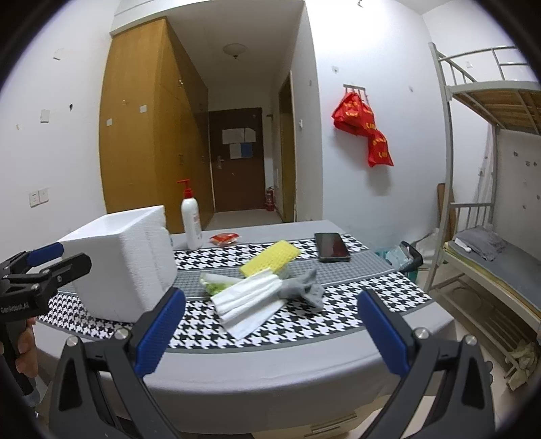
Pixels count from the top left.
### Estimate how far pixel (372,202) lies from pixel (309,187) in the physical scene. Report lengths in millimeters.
566 mm

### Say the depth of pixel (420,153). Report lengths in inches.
57.7 in

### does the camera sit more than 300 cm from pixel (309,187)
Nope

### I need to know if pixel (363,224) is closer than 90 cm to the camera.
Nope

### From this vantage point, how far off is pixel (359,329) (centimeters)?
26.0 cm

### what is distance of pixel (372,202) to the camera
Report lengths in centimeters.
155.5 cm

